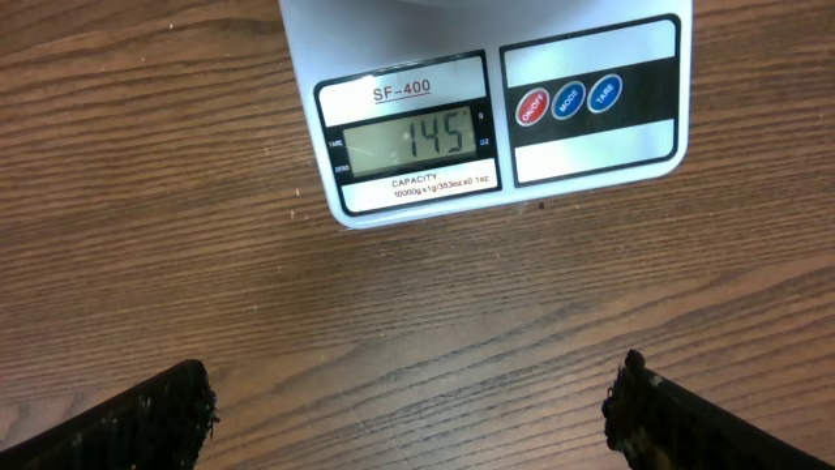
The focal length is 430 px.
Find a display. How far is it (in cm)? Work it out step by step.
Location: (401, 142)
Opposite edges: (349, 153), (472, 130)
Apparent span = sqrt((472 - 349)^2 + (153 - 130)^2) = 125 px
Physical span ≈ 5.1 cm
Depth = focal length * physical span / apparent span = 430 * 5.1 / 125 = 17.5 cm
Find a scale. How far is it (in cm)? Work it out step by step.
Location: (488, 103)
Opposite edges: (305, 114), (688, 114)
Apparent span = 688 - 305 = 383 px
Physical span ≈ 15.4 cm
Depth = focal length * physical span / apparent span = 430 * 15.4 / 383 = 17.3 cm
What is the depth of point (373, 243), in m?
0.201
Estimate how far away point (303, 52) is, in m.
0.162
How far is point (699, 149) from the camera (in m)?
0.189
